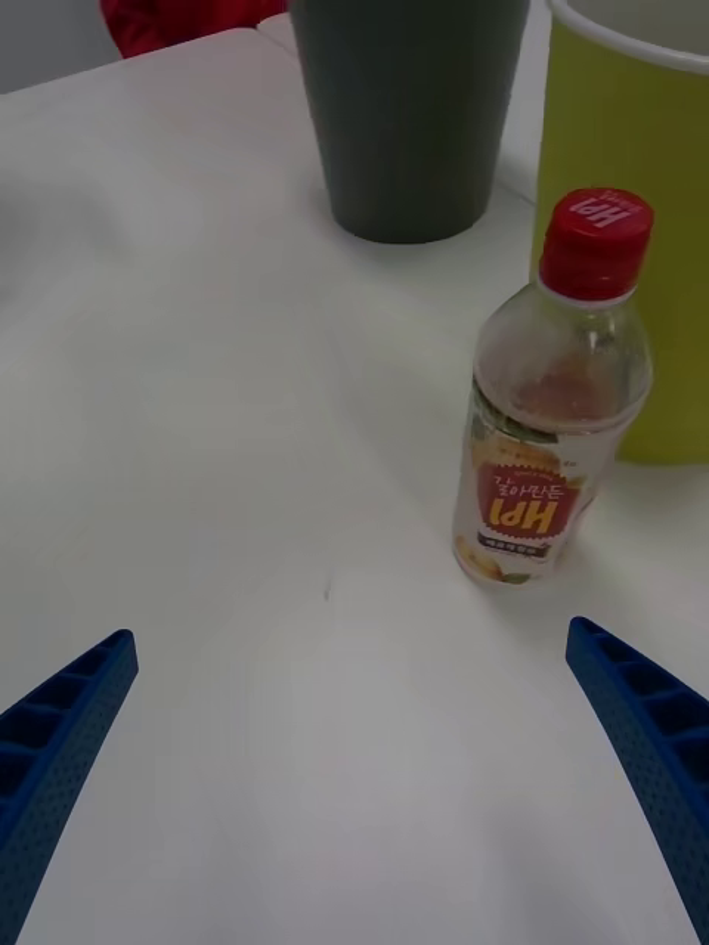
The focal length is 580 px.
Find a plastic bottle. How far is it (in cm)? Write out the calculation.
Pixel: (554, 386)
Edge pixels: (474, 375), (644, 397)
Span in pixels = √((644 − 474)² + (397 − 375)²) = 171 px
Actual span ≈ 6.2 cm
Depth = focal length × actual span ÷ span in pixels = 580 × 6.2 ÷ 171 = 21.0 cm
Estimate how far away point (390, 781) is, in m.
0.266
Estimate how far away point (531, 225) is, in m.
0.535
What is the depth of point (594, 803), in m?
0.260
